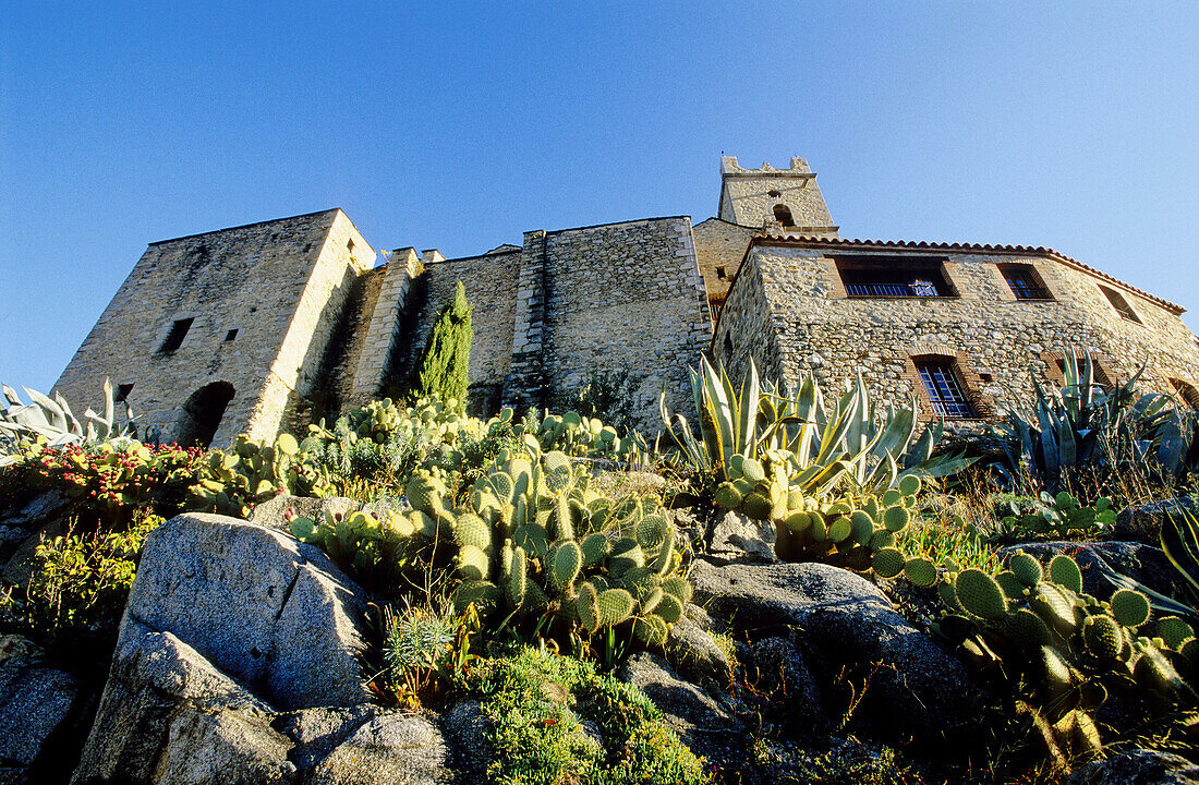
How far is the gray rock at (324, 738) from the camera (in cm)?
197.8
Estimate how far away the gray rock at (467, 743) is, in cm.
200.0
